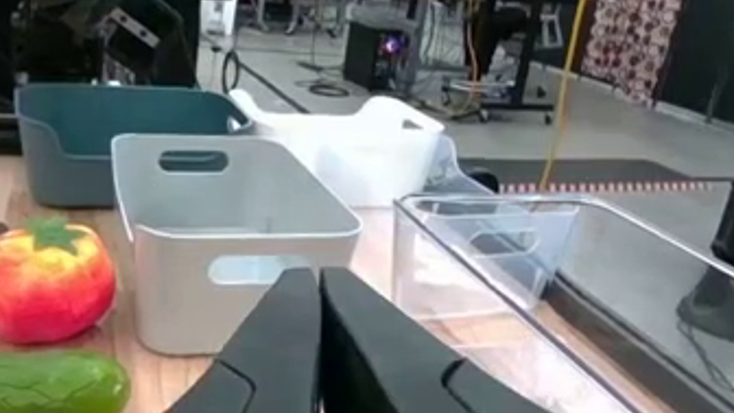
Question: Which is closer: the spot at (418, 55), the spot at (529, 291)?
Answer: The nearer one is the spot at (529, 291).

Question: What's the z-distance of the spot at (558, 328) from the camera?
Answer: About 0.52 m from the camera.

Question: I want to know how far the spot at (512, 12) is from the camera.
Answer: Maybe 4.47 m.

Question: how far apart the spot at (529, 291) and the spot at (558, 328)
Answer: I'd say 0.04 m.

Question: Measure the spot at (418, 55) to the spot at (411, 88), straight line.
Answer: Best guess: 0.22 m.

Question: farther from camera: the spot at (411, 88) than the spot at (326, 403)?
Answer: yep

Question: For this image, determine the depth of the spot at (346, 73).
Answer: That's 4.59 m.

